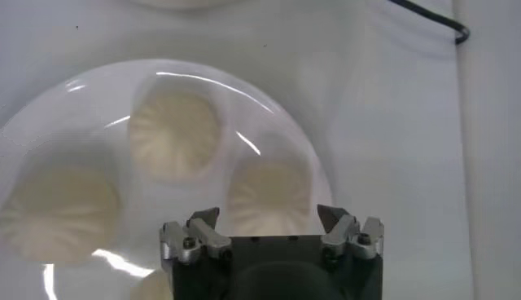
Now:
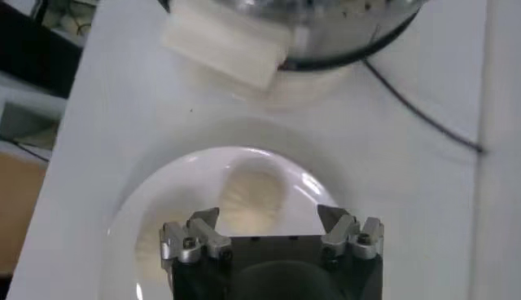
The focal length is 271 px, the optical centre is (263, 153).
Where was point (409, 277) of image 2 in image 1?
[399, 197]
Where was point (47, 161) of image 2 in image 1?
out of view
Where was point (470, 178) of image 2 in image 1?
[452, 69]
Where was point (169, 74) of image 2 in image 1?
out of view
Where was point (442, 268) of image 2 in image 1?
[436, 179]
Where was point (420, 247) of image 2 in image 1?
[407, 159]
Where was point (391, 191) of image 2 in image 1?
[363, 97]
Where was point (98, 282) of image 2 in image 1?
out of view
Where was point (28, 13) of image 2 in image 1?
out of view
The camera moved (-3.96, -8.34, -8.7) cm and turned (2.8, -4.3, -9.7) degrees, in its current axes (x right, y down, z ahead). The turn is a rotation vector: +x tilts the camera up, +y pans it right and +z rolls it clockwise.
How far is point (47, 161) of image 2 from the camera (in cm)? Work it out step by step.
Match in image 1: out of view, so can't triangulate
Depth by eye ≈ 86.2 cm
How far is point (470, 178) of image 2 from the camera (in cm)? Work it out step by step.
Match in image 1: (452, 69)
Lens distortion: small
With the camera's turn undone = (452, 69) rotated by (-2.8, 4.3, 9.7) degrees = (493, 115)
Disparity in y = 115 - 178 = -63 px
Pixels from centre = 115 - 153 = -38 px
Depth = (focal length * move down - pixels from centre * move ahead) / disparity = (271 * (-8.34) - (-38) * (-8.7)) / (-63) = (-2260.14 - 330.6) / (-63) = -2590.74 / (-63) = 41.1 cm
